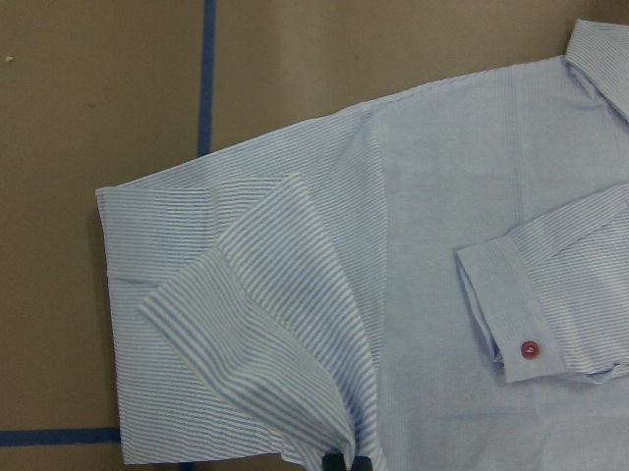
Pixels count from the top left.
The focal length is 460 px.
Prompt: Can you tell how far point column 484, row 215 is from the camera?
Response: ~34.9 centimeters.

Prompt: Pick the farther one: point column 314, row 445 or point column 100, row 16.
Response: Point column 100, row 16.

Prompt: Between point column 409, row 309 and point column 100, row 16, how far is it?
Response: ~31.8 centimeters.

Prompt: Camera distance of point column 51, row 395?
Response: ~29.8 centimeters.

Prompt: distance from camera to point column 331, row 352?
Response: ~18.2 centimeters.

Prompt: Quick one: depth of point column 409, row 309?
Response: ~32.8 centimeters.

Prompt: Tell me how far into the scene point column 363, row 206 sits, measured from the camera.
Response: ~33.7 centimeters.

